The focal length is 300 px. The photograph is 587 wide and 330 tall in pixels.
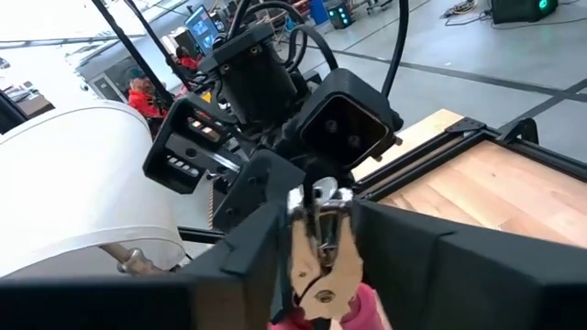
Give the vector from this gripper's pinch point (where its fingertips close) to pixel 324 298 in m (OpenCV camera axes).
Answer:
(0.001, 0.032, 0.002)

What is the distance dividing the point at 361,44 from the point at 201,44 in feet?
8.61

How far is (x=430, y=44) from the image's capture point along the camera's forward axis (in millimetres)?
3456

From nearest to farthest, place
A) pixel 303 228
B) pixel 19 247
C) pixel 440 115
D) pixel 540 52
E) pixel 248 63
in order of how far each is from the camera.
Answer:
pixel 303 228 → pixel 248 63 → pixel 19 247 → pixel 440 115 → pixel 540 52

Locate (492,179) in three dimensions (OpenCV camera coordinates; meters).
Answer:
(0.370, 0.029, 0.546)

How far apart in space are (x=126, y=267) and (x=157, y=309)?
1.551ft

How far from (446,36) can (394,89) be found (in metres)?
1.10

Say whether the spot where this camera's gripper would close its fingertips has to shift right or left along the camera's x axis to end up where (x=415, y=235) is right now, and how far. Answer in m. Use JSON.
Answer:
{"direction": "right", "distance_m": 0.019}

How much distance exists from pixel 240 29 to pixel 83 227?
241 millimetres

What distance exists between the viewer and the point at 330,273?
107mm

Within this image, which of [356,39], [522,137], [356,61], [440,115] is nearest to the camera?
[522,137]

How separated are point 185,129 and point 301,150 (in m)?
0.07

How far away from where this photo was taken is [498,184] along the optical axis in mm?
532

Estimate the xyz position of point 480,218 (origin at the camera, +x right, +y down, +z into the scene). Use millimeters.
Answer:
(315, 93, 496)

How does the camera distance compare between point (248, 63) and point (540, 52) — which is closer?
point (248, 63)

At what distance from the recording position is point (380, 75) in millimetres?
3365

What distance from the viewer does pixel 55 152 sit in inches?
13.13

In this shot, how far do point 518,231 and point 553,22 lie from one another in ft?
10.38

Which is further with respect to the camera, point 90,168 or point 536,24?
point 536,24

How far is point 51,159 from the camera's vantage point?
32.8cm

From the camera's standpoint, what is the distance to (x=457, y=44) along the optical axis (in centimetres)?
313.6

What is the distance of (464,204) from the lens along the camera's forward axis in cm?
53.2

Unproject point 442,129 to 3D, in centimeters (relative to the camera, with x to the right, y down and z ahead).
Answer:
(36.2, -8.1, 71.6)

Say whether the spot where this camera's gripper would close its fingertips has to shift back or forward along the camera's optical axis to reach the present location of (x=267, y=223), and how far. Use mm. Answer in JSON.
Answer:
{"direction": "back", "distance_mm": 25}

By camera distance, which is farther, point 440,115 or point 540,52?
point 540,52

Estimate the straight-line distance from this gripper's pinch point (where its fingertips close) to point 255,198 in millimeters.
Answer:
70

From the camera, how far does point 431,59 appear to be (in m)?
3.16
